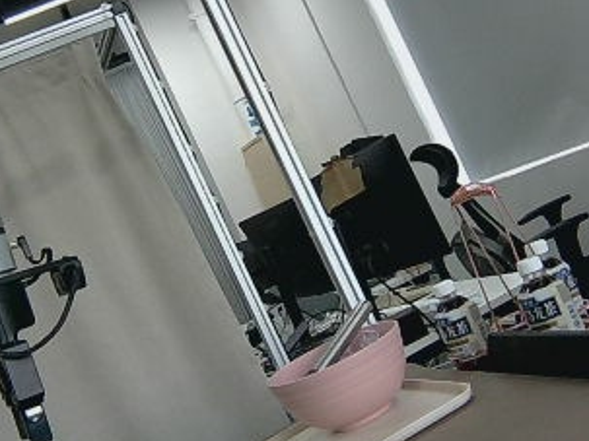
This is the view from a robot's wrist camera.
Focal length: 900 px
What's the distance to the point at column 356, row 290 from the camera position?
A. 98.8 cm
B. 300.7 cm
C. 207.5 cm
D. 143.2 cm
D. 143.2 cm
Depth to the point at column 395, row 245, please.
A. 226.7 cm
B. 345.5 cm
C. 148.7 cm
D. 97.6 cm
A. 226.7 cm
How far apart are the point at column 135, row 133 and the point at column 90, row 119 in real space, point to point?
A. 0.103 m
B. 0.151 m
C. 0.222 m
A. 0.103 m
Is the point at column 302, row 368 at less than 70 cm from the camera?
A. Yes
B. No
B. No
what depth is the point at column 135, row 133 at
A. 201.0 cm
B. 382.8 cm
A. 201.0 cm
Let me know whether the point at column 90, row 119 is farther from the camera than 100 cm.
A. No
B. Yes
B. Yes
